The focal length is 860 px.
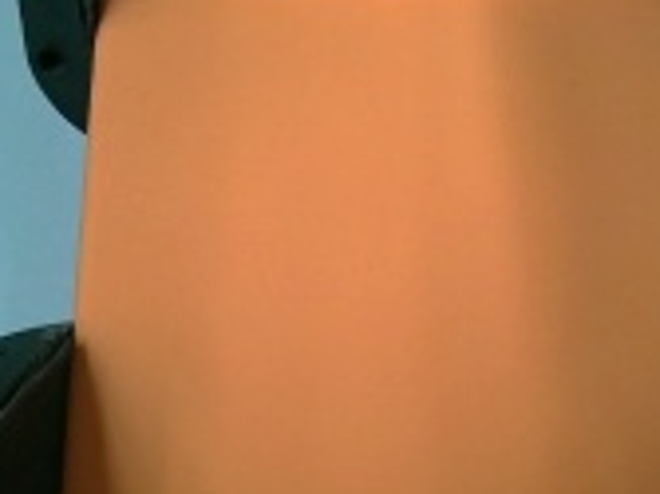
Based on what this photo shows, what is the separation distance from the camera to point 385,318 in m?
0.08

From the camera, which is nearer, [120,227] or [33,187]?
[120,227]

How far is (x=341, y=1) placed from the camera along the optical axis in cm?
8.7

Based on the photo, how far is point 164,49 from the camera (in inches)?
3.34

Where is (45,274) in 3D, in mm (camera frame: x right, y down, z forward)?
(-61, 6, 183)

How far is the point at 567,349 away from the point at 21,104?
0.16 metres

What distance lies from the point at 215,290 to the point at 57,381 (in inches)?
0.63

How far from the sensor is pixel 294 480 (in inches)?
2.87

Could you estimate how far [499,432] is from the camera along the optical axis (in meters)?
0.07

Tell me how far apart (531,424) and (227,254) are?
0.03m

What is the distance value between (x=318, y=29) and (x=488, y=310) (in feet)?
0.10

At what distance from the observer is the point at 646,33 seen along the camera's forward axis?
0.290ft

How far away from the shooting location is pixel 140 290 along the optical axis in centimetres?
7.8

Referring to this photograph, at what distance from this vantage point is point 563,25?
0.09 meters

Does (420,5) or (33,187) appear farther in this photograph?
(33,187)

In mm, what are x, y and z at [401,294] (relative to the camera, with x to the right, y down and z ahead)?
(6, 4, 78)

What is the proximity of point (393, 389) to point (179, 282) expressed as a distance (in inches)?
0.85

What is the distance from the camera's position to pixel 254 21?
86mm

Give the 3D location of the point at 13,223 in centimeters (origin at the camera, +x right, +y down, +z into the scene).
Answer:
(-6.9, -0.5, 18.7)

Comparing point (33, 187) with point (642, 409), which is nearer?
point (642, 409)

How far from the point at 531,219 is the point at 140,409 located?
40 mm
